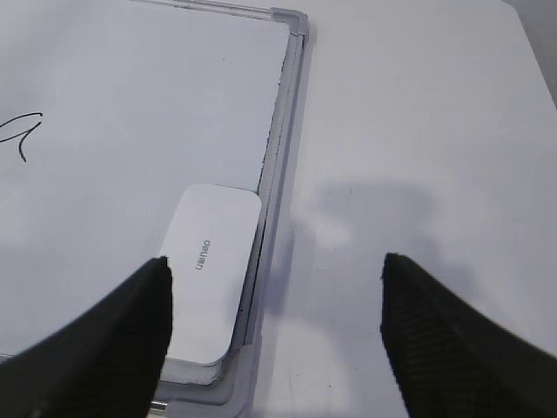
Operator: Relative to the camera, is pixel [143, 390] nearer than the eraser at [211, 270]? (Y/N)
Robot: Y
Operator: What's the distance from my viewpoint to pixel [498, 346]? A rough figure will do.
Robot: 8 cm
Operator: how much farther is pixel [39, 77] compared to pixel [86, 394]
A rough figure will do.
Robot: 37 cm
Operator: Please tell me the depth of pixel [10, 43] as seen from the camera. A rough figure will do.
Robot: 47 cm
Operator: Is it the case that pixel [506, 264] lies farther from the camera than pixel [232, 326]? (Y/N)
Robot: Y
